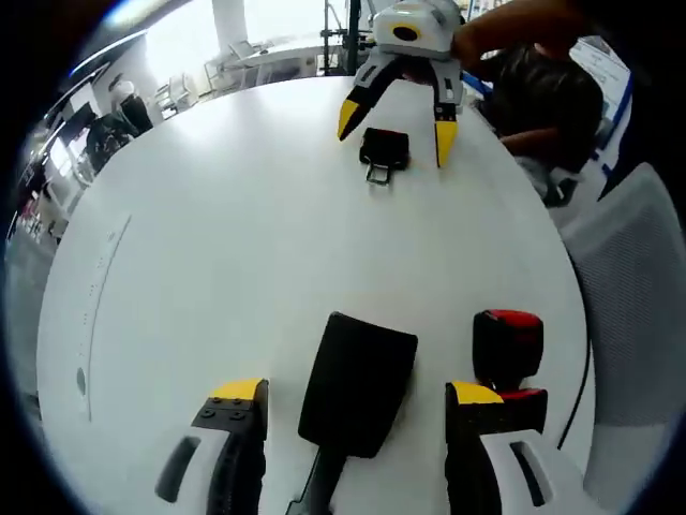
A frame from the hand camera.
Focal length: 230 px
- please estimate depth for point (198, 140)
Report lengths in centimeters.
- 26.0 cm.
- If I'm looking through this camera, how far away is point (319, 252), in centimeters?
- 16.7 cm.
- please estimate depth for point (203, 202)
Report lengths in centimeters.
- 19.3 cm.
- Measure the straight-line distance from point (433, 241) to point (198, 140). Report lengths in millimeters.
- 384 mm.
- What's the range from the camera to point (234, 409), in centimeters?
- 7.3 cm.
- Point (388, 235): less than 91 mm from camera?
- No.
